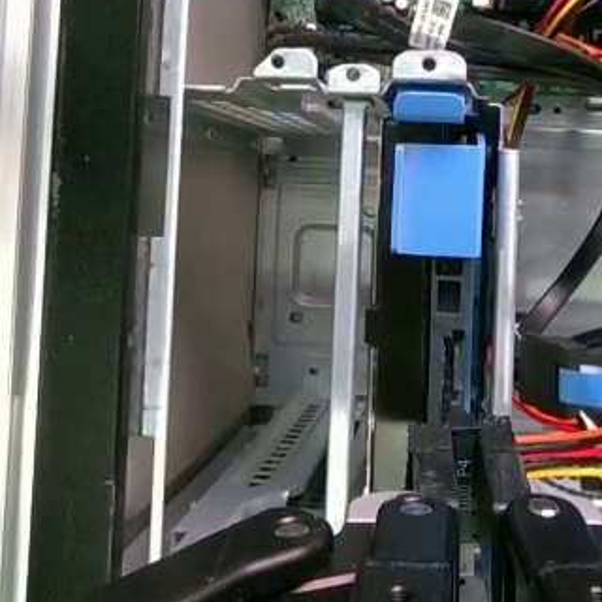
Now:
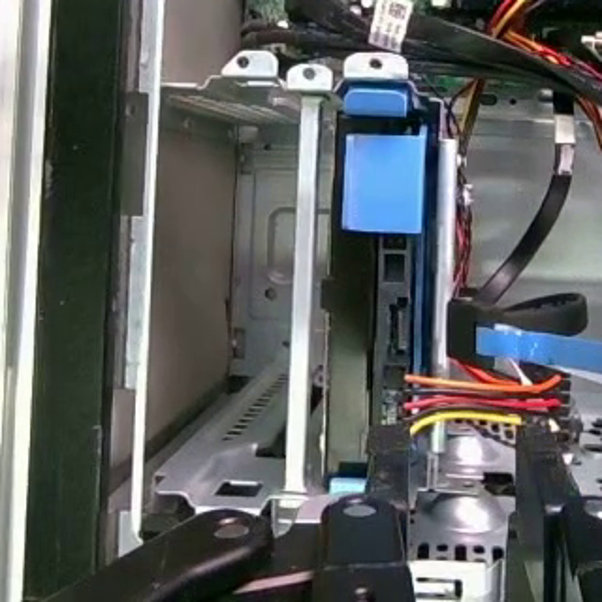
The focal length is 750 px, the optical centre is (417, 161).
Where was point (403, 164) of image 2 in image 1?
[459, 177]
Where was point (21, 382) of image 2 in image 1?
[28, 411]
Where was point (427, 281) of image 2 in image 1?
[486, 310]
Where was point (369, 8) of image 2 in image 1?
[406, 8]
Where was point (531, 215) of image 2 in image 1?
[582, 233]
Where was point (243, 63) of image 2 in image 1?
[278, 62]
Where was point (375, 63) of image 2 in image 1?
[428, 62]
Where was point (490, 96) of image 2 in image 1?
[534, 105]
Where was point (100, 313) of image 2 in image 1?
[114, 349]
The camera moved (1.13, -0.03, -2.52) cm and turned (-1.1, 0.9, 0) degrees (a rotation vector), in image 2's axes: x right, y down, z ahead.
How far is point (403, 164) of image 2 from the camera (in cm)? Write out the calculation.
Match in image 1: (459, 177)
Lens distortion: small
Corrected for the turn = (459, 177) rotated by (1.1, -0.9, 0) degrees = (447, 163)
Disparity in x = 447 - 403 = 44 px
Pixels from centre = 447 - 417 = 30 px
Depth = (focal length · move right - pixels from centre · move ahead) / disparity = (750 · 1.13 - 30 · (-2.52)) / 44 = (847.5 - (-75.6)) / 44 = 923.1 / 44 = 21.0 cm
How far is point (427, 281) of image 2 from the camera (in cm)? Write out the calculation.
Match in image 1: (486, 310)
Lens distortion: small
Corrected for the turn = (486, 310) rotated by (1.1, -0.9, 0) degrees = (474, 295)
Disparity in x = 474 - 427 = 47 px
Pixels from centre = 474 - 417 = 57 px
Depth = (focal length · move right - pixels from centre · move ahead) / disparity = (750 · 1.13 - 57 · (-2.52)) / 47 = (847.5 - (-143.64)) / 47 = 991.14 / 47 = 21.1 cm
